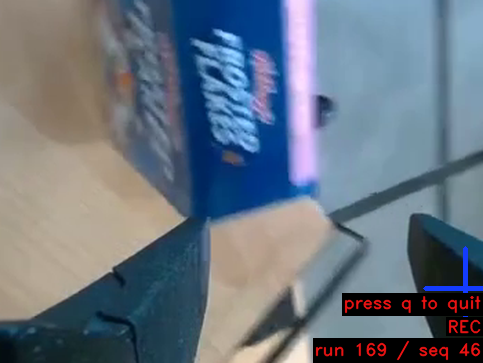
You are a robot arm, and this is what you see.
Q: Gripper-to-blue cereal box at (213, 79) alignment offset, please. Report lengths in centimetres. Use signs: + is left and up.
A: 2.7, 3.3
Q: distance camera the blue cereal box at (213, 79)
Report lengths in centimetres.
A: 12.1
